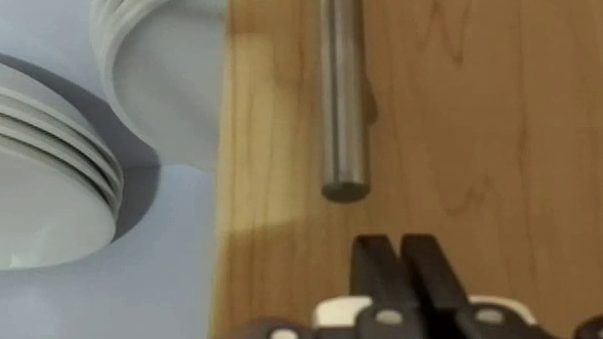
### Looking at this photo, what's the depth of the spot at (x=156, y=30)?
37.1 cm

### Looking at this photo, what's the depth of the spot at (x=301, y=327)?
12.4 cm

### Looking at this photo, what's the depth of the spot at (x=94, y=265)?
57.1 cm

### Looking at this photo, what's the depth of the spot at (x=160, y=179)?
58.7 cm

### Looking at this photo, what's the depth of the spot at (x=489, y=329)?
12.4 cm

